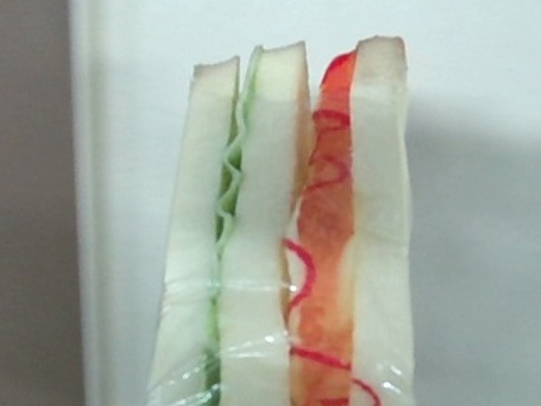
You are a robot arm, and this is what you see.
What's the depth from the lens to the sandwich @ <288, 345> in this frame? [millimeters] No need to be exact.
Approximately 103 millimetres.
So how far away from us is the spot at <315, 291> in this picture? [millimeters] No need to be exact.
The camera is 107 millimetres from the spot at <315, 291>.
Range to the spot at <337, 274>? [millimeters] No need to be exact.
Approximately 108 millimetres.
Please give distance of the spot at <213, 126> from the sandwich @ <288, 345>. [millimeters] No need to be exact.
It comes to 45 millimetres.
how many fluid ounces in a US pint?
16 US fl oz
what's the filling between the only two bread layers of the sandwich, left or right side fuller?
It has three bread layers, not two
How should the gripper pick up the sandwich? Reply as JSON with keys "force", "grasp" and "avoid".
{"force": "low", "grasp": "across the outer bread faces", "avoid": "squashing the filling or tearing the wrap"}
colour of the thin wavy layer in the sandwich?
Light green
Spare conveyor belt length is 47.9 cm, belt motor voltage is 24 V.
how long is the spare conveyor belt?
47.9 cm
